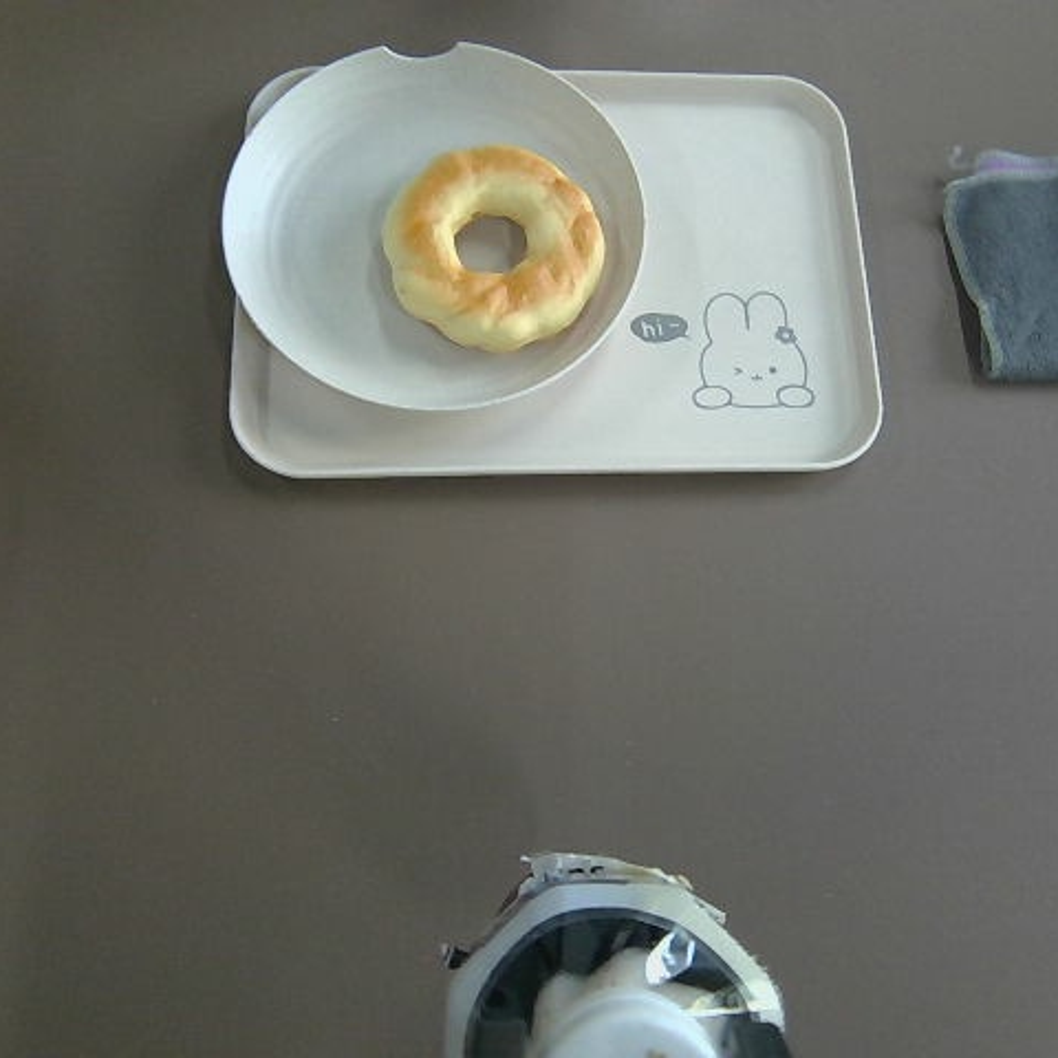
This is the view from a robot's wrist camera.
Question: Does a 10 cm opening suffice to grasp the drawn rabbit located at <754, 362> across its width? True or false?
Answer: true

Question: what is distance of the tray located at <754, 287> to the camera
Round it.
Answer: 52 cm

